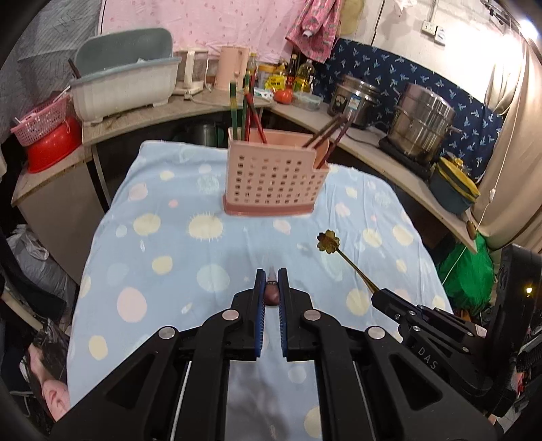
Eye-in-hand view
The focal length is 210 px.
Input: Straight-line distance, pixel column 196, row 208 to the pink perforated caddy seen at column 274, row 176? In cm, please. Leave out the unit.
Output: 15.6
Input: How much greater is the camera distance to pixel column 272, row 264 than to pixel column 389, row 311? In cm, please. Leave out the unit.
Output: 17.1
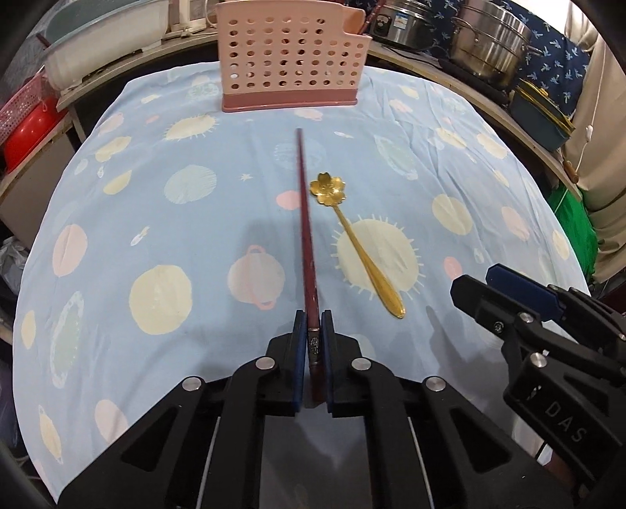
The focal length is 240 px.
Input: Straight-line distance, the pink perforated utensil holder seen at column 291, row 58 to the blue patterned cloth seen at column 156, row 234? In cm, please. Leave out the unit.
Output: 23.4
Input: How much greater is the camera distance to the pink perforated utensil holder seen at column 291, row 58 than to the dark red chopstick seen at column 303, row 219? In cm, please. Leave out the unit.
Output: 3.9
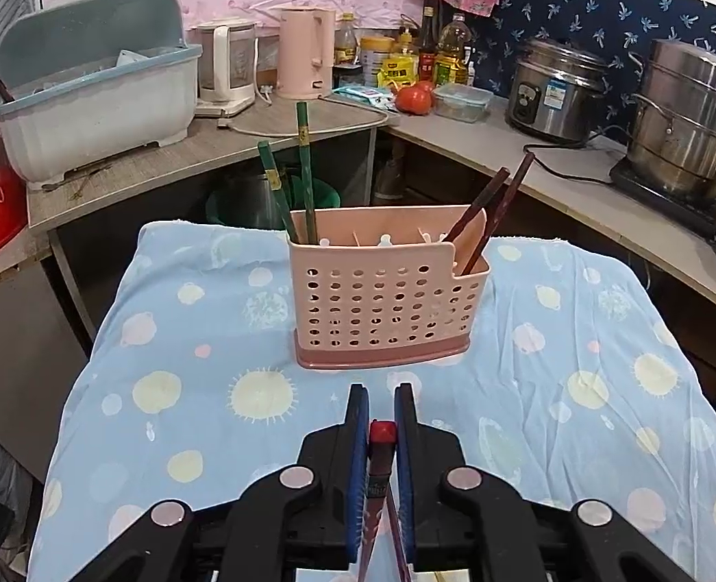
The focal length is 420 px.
Input: Straight-line distance, the pink perforated plastic utensil caddy seen at column 388, row 291 to pixel column 510, row 266? In cm, please. Leave out the unit.
Output: 25.1
Input: How much greater is the camera distance to pixel column 510, row 266 than to the pink perforated plastic utensil caddy seen at column 388, row 291? In cm, please. Leave out the unit.
Output: 17.4
